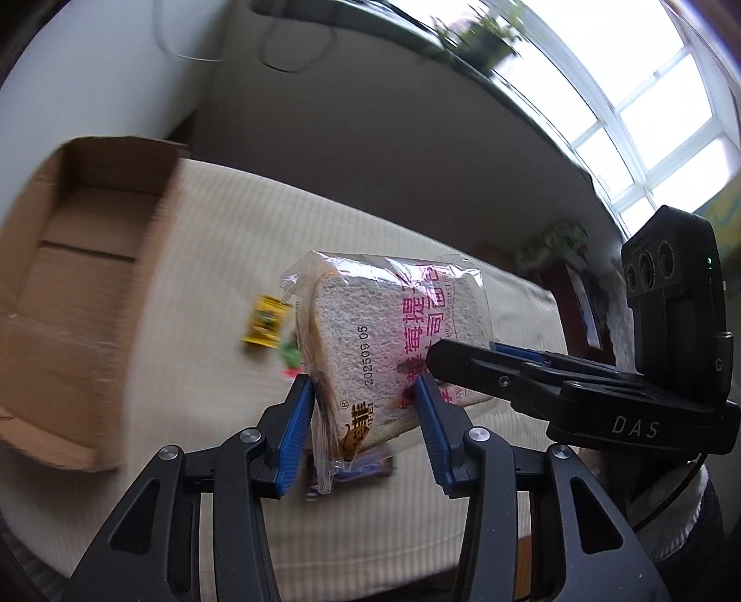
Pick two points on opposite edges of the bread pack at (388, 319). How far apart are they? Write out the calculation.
True size ~ 7.5 cm
Edge pixels: (376, 256), (411, 428)
Apparent size = sqrt((411 - 376)**2 + (428 - 256)**2) = 176 px
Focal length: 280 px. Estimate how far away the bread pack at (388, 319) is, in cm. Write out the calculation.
Distance = focal length * true size / apparent size = 280 * 7.5 / 176 = 11.9 cm
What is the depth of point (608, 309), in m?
0.91
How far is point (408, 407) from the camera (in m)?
0.11
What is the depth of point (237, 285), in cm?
22.0
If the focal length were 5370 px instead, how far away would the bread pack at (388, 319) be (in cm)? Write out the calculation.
Distance = focal length * true size / apparent size = 5370 * 7.5 / 176 = 228.8 cm
